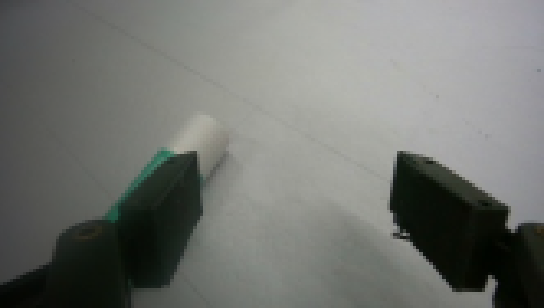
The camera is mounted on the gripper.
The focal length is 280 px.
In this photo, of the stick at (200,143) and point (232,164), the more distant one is point (232,164).
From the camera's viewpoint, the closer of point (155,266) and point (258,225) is point (155,266).
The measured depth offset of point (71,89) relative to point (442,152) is two inches.
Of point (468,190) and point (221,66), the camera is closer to point (468,190).
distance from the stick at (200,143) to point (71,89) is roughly five inches
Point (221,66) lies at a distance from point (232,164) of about three inches.
